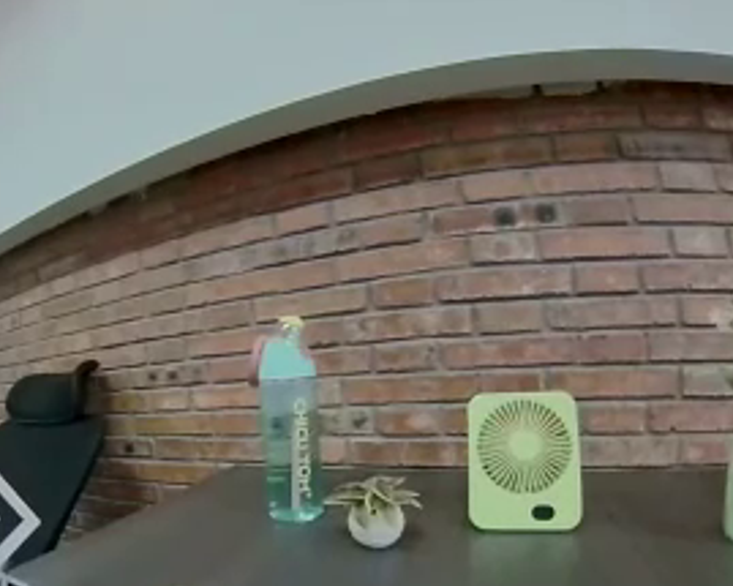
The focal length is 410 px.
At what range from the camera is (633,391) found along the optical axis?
0.682 m

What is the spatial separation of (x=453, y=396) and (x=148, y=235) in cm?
78.0

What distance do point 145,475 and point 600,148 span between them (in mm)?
1198

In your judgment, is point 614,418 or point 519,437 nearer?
point 519,437

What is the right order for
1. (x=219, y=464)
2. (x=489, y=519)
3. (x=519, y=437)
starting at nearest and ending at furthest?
(x=489, y=519), (x=519, y=437), (x=219, y=464)

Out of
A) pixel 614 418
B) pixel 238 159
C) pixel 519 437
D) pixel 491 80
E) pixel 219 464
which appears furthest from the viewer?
pixel 238 159

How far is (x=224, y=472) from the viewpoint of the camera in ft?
2.389

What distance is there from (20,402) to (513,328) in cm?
114.4

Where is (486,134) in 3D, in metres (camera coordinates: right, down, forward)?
(0.225, -0.295, 0.801)

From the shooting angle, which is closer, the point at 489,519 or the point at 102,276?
the point at 489,519

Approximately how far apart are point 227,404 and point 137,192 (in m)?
0.590

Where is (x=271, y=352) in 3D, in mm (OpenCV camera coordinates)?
(-119, 73, 510)

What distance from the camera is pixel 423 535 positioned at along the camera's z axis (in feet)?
1.411

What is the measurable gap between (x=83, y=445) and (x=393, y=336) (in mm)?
676

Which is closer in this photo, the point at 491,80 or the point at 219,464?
the point at 491,80

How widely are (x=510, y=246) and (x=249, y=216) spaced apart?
0.514 m

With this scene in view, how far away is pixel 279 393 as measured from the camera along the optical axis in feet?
1.625

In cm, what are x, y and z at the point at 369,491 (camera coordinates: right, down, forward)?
(1.0, 20.7, 40.5)

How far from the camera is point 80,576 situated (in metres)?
0.286

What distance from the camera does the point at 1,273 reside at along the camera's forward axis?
105.9cm

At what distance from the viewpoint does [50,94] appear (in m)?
0.905

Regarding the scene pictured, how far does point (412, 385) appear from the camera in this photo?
0.756 m

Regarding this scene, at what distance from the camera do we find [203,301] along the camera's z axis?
0.871m
